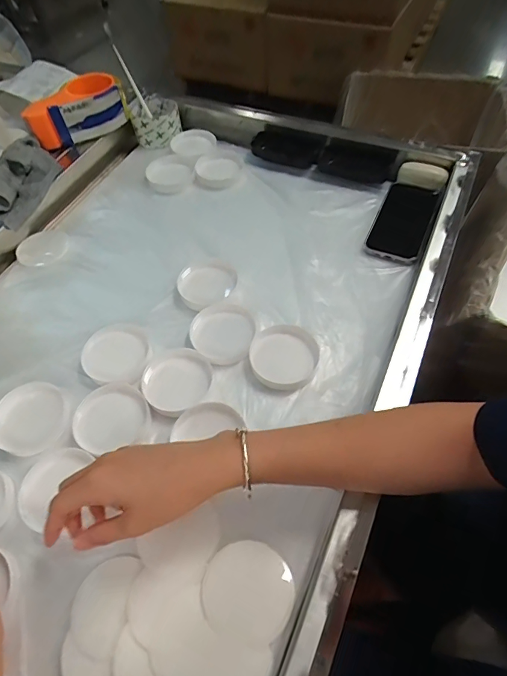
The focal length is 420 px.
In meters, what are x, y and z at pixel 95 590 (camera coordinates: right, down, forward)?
(-0.137, 0.219, 0.360)

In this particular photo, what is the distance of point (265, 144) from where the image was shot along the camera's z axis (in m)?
0.69

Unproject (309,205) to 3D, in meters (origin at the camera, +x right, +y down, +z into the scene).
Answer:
(0.084, -0.198, 0.622)

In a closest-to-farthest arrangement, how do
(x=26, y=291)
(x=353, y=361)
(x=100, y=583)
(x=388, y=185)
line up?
(x=100, y=583), (x=353, y=361), (x=26, y=291), (x=388, y=185)

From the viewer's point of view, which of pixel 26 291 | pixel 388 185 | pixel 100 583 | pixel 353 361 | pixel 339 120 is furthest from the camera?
pixel 339 120

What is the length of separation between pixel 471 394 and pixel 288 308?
23.2 centimetres

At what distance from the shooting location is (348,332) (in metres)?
0.49

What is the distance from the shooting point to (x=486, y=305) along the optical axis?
42.2 cm

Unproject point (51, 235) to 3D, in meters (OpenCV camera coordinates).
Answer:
(-0.300, -0.153, 0.619)

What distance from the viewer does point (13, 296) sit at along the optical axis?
542mm

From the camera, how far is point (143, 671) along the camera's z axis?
0.32 metres

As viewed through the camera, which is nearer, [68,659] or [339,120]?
[68,659]

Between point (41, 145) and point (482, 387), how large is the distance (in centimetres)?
71.7

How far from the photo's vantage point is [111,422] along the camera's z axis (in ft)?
1.47

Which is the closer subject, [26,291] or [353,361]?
[353,361]

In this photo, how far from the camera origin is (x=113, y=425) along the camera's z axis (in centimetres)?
44.6

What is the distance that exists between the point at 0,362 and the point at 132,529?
302 mm

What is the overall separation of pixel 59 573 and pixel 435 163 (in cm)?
69.1

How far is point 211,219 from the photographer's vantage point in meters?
0.60

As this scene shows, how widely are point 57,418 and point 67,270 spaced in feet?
0.71

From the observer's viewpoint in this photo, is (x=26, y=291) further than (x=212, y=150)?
No

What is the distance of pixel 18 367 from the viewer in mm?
494

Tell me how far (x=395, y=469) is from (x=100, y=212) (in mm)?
550
